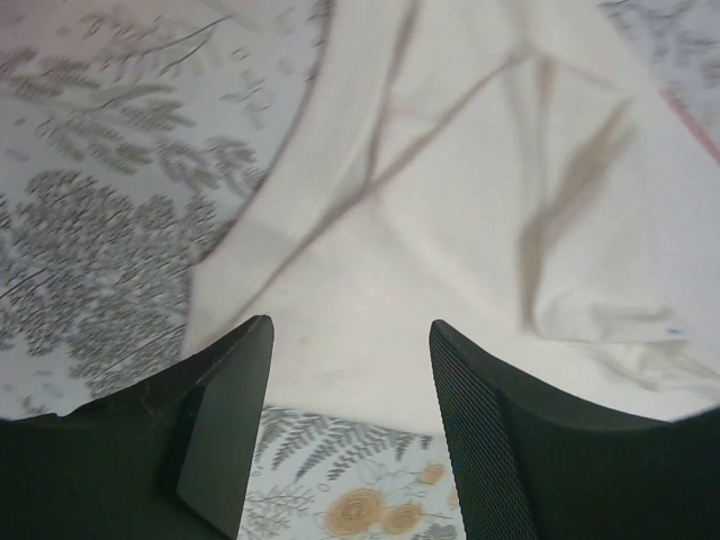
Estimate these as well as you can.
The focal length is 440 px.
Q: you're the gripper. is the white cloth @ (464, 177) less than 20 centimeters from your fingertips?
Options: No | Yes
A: Yes
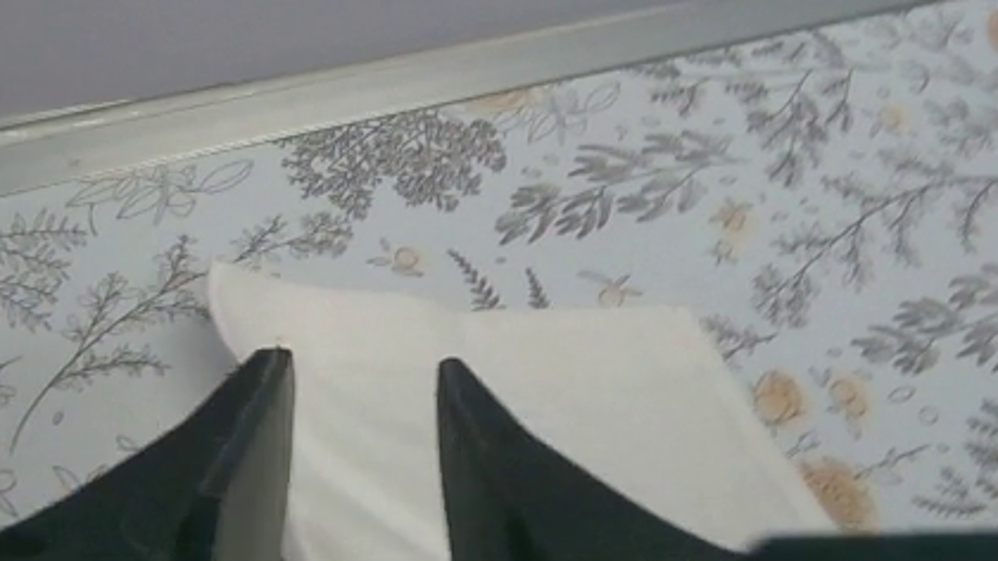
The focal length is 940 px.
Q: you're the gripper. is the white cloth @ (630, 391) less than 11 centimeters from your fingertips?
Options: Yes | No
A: No
